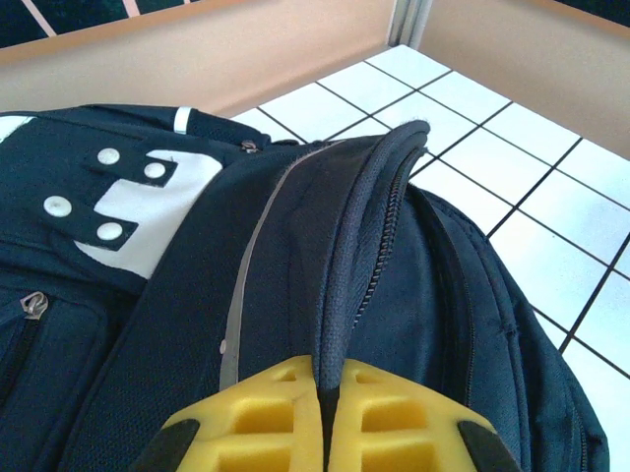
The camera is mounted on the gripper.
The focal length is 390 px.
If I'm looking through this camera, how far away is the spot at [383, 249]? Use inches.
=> Its depth is about 4.0in.
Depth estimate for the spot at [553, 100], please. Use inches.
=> The depth is 21.5in.
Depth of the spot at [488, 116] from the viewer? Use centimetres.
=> Its depth is about 50.7cm.
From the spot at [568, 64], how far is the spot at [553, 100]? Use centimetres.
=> Best guess: 4.8cm.
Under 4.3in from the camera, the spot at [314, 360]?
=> yes
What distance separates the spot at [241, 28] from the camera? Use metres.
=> The spot at [241, 28] sits about 0.433m away.
